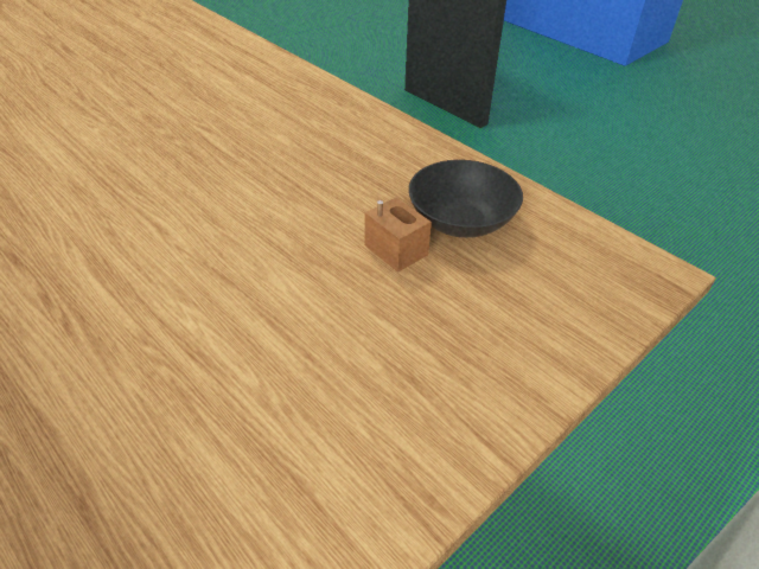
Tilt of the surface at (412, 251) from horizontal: 90°
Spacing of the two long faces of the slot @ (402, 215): 20 millimetres
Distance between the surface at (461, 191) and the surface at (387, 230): 188 millimetres
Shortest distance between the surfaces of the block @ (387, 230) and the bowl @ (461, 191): 10 millimetres
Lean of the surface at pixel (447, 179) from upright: 35°
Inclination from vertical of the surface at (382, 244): 0°
